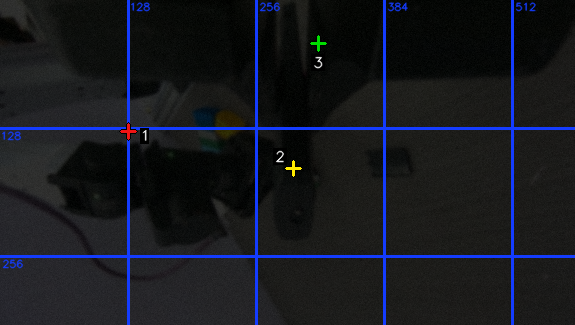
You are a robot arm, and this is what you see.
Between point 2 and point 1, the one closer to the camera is point 2.
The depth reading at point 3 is 7.7 cm.
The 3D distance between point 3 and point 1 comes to 81.7 cm.
